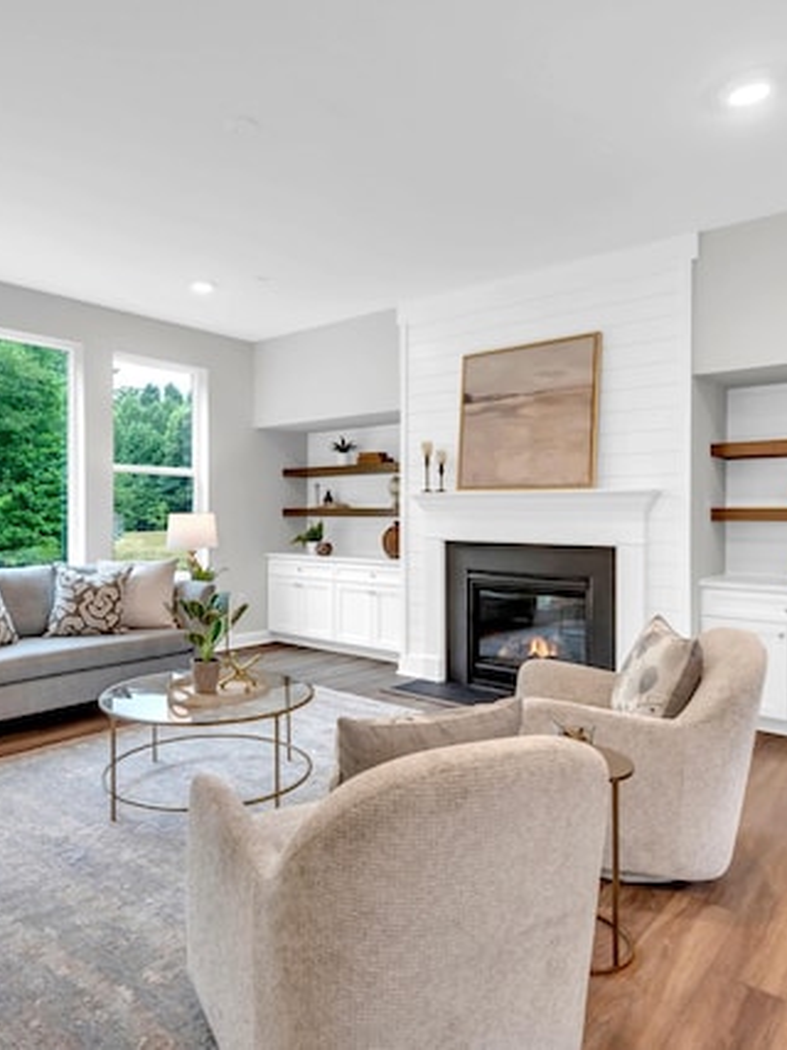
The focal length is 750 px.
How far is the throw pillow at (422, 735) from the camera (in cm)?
155.9
